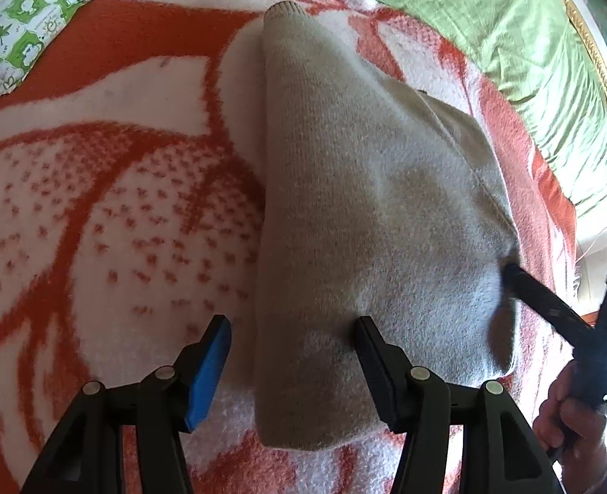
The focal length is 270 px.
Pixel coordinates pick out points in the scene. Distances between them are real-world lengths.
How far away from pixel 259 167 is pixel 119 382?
0.162 metres

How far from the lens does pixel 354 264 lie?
0.122 m

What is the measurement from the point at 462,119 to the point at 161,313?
12.88 inches

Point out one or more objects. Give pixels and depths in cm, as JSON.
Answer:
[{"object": "blanket", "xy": [93, 203], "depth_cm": 12.3}, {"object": "beige sweater", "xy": [366, 203], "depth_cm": 13.1}]

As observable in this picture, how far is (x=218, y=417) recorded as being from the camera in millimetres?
122

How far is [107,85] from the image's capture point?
0.140 metres

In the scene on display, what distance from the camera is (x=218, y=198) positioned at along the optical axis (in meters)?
0.161

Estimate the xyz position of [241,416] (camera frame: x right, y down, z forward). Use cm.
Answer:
(-3.4, 9.7, 12.8)

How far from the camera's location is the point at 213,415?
4.79 inches

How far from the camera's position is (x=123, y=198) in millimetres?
133

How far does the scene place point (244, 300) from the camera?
0.152 metres

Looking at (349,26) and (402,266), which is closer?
(402,266)

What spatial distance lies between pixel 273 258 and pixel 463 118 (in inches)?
10.62

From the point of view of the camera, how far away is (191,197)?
153 millimetres

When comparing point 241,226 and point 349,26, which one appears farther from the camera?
point 349,26

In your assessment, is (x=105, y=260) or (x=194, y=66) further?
(x=194, y=66)

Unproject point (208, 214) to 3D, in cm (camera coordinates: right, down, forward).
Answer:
(-5.8, -2.0, 15.6)

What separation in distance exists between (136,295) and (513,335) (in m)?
0.297
